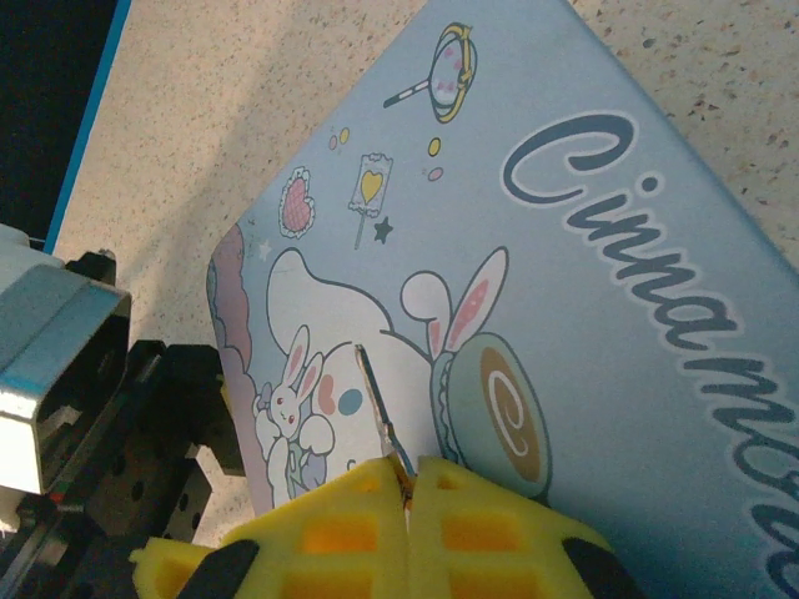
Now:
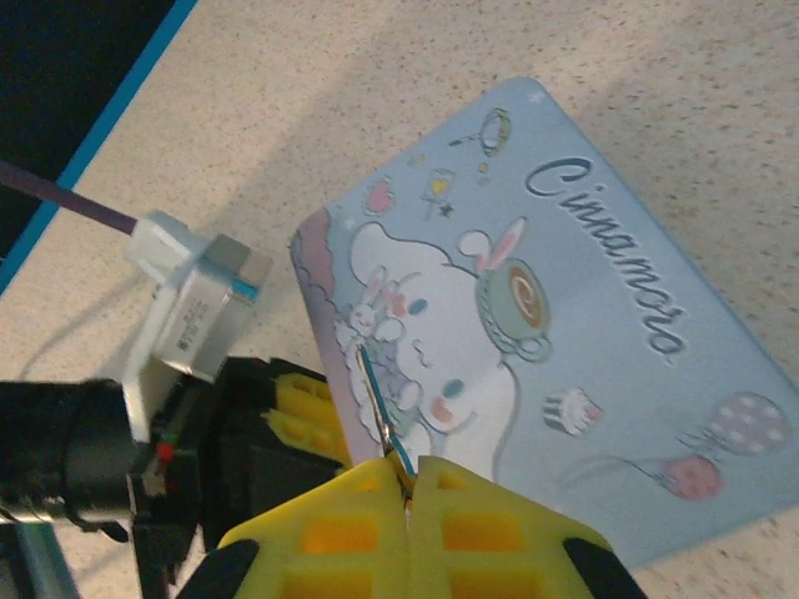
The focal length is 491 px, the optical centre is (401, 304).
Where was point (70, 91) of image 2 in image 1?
[58, 45]
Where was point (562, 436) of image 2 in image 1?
out of view
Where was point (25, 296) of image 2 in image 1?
hidden
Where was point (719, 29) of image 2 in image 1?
out of view
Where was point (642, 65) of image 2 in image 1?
out of view
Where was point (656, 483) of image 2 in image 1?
out of view
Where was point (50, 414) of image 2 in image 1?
out of view
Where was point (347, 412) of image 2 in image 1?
hidden
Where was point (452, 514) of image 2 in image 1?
on the gripper
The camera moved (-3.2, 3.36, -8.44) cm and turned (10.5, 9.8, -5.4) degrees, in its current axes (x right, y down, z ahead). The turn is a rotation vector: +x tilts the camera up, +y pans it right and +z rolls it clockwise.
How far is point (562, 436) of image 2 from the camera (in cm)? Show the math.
In image 1: out of view, so can't triangulate
Depth by eye: about 14.6 cm
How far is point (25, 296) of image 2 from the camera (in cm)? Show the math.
In image 1: hidden, so can't triangulate
Depth by eye: about 51.6 cm
